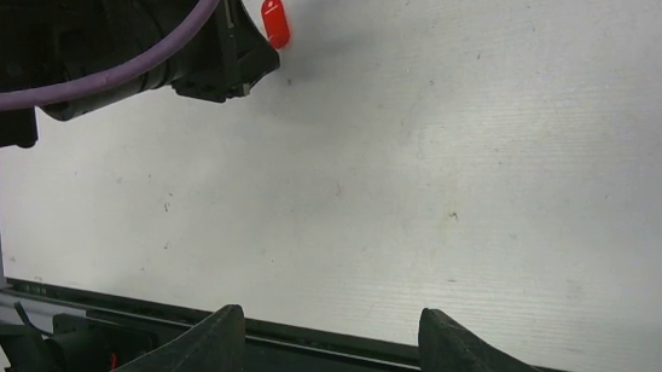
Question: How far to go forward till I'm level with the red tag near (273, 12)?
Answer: 12.9 in

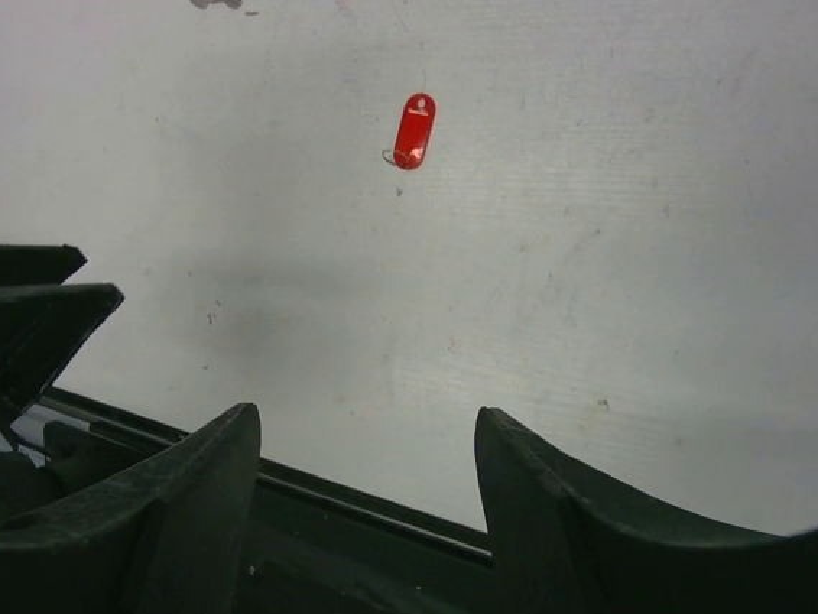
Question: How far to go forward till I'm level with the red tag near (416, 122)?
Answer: 10.6 in

